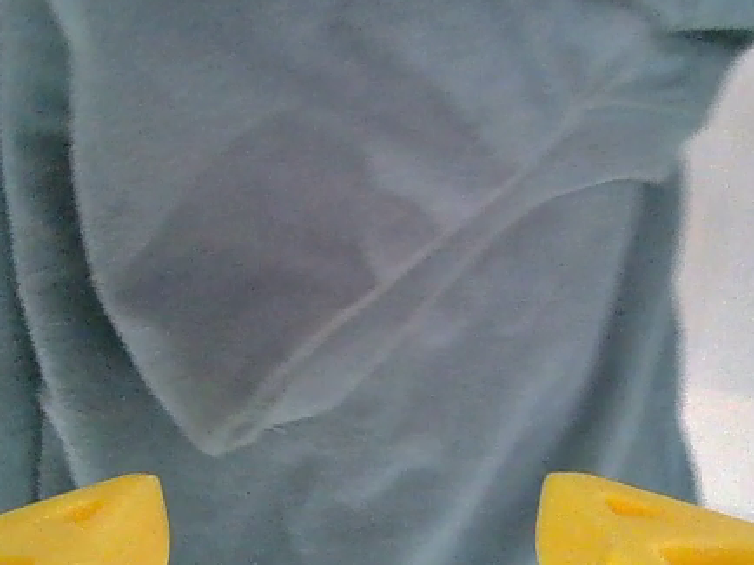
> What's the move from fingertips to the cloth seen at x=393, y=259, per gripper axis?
Right: 1.0 centimeters / up: 0.4 centimeters / forward: 6.9 centimeters.
